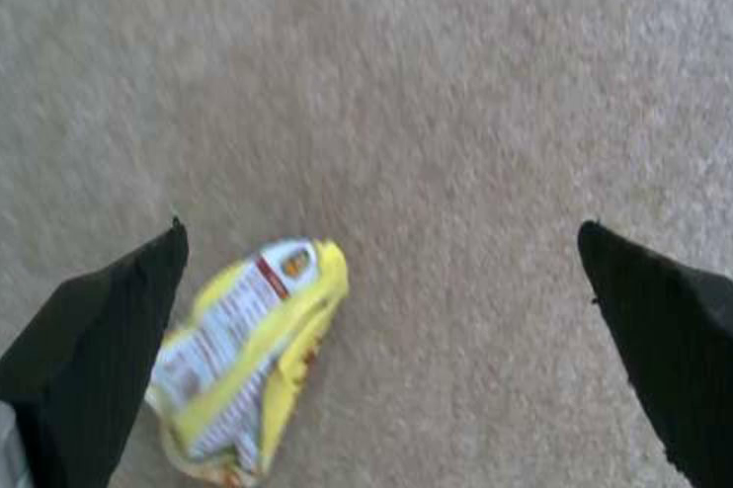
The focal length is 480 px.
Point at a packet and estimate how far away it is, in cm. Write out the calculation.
Position in the image: (252, 363)
Opposite edges: (182, 324), (305, 377)
Span in pixels = √((305 − 182)² + (377 − 324)²) = 134 px
Physical span ≈ 5.8 cm
Distance = focal length × physical span / span in pixels = 480 × 5.8 / 134 = 20.8 cm
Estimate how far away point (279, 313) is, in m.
0.22
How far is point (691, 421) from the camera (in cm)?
8.9
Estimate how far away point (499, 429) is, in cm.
23.2
